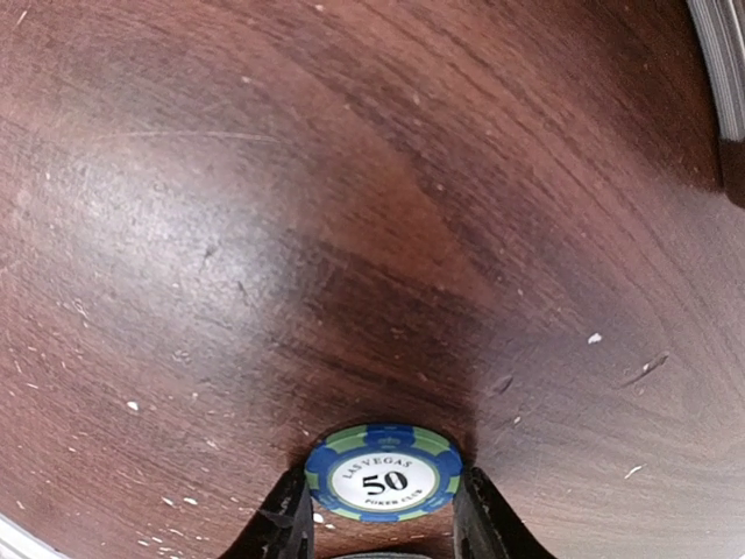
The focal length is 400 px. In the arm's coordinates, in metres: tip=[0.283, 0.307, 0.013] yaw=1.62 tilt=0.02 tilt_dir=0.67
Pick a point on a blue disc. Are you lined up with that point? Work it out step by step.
Blue disc: pixel (384, 472)
Where the gripper would land: (383, 489)
Error right in the image ≈ 0.001 m
Error up in the image ≈ 0.012 m
Image right, in the arm's axes = (cos(yaw), sin(yaw)) = (cos(1.62), sin(1.62)) = (-0.049, 0.999)
Image up, in the arm's axes = (-sin(yaw), cos(yaw)) = (-0.999, -0.049)
Move = error right × image right + error up × image up = 0.001 × (-0.049, 0.999) + 0.012 × (-0.999, -0.049) = (-0.012, 0.000) m
Goal = tip + move = (0.283, 0.307) + (-0.012, 0.000) = (0.271, 0.307) m
Distance to move = √((-0.012)² + 0.000²) = 0.012 m
Lined up (within 0.02 m)? 0.012 < 0.02, so yes
